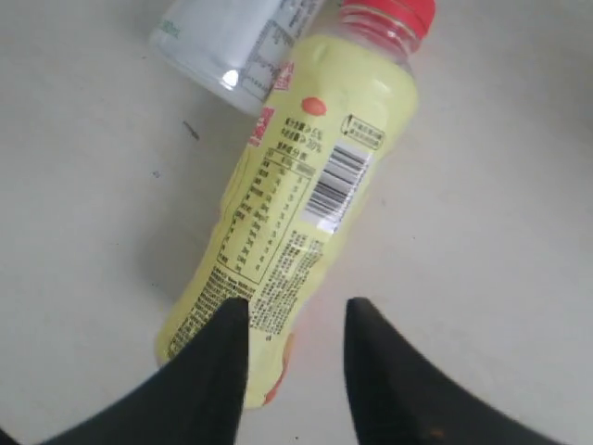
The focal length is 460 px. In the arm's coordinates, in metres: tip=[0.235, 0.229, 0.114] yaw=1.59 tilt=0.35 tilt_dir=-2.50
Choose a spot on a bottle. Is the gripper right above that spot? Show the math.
Bottle: at (343, 101)
Going straight down, the gripper lands at: (335, 266)
Error right in the picture ≈ 0.002 m
Error up in the picture ≈ 0.071 m
Picture right, in the arm's axes = (cos(yaw), sin(yaw)) = (cos(1.59), sin(1.59)) = (-0.019, 1.000)
Picture up, in the arm's axes = (-sin(yaw), cos(yaw)) = (-1.000, -0.019)
Move = error right * picture right + error up * picture up = 0.002 * (-0.019, 1.000) + 0.071 * (-1.000, -0.019) = (-0.071, 0.001) m
Target = tip + move = (0.235, 0.229) + (-0.071, 0.001) = (0.164, 0.230) m
Distance to move = sqrt((-0.071)^2 + 0.001^2) = 0.071 m
Lined up (within 0.02 m)? 0.071 >= 0.02, so no
